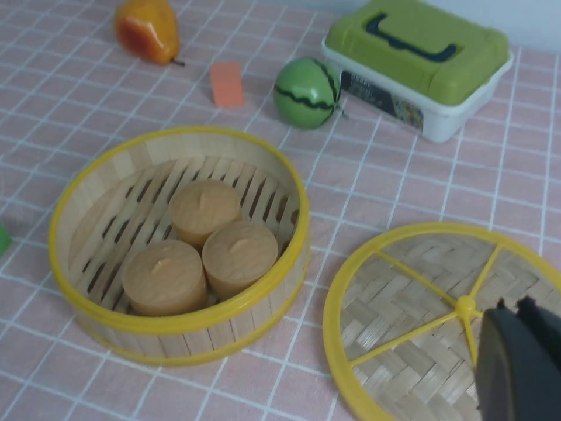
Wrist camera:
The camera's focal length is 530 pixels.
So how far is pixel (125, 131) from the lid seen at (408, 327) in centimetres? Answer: 41.8
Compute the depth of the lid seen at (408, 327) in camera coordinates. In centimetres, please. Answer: 42.2
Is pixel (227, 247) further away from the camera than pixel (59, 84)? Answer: No.
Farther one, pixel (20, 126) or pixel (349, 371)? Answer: pixel (20, 126)
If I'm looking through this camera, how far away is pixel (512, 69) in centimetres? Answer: 69.2
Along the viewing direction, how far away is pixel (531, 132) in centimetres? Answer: 60.9
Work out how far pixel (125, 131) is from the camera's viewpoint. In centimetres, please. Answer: 65.6
